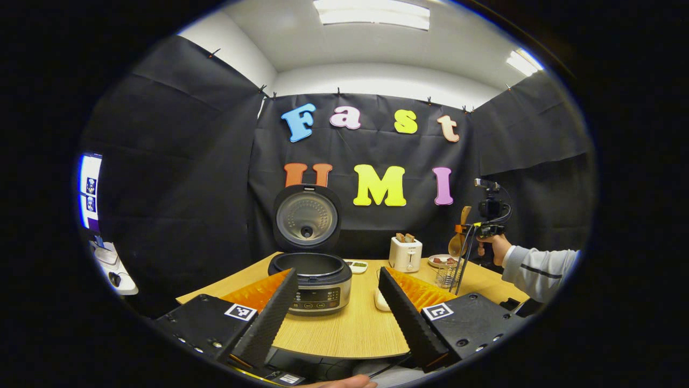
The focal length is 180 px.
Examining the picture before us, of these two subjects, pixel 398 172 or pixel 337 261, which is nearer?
pixel 337 261

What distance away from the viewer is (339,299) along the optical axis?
33.9 centimetres

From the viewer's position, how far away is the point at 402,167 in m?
1.04

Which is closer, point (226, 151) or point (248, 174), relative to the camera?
point (226, 151)

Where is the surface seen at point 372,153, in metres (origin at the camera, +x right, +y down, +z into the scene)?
(0.189, -0.306, 1.059)

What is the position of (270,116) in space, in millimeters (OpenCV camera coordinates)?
(-549, -679, 1097)

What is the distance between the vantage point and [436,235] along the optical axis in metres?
0.95

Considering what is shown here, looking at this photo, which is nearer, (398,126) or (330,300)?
(330,300)

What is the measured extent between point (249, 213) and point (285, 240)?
0.63 m

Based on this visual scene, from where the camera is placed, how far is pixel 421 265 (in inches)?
28.46

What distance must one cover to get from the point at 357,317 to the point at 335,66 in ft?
7.77

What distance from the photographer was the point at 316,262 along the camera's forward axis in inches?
19.46

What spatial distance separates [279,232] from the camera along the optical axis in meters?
0.53

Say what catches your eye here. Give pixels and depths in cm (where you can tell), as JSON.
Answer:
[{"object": "wooden table", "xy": [344, 328]}, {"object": "wire chopstick holder", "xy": [447, 275]}, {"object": "spoon", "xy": [458, 241]}, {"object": "rice cooker", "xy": [311, 281], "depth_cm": 33.4}]

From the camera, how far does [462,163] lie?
954 millimetres

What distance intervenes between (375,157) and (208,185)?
1014 millimetres

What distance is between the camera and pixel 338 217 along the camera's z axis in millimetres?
582

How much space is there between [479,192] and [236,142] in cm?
159.2
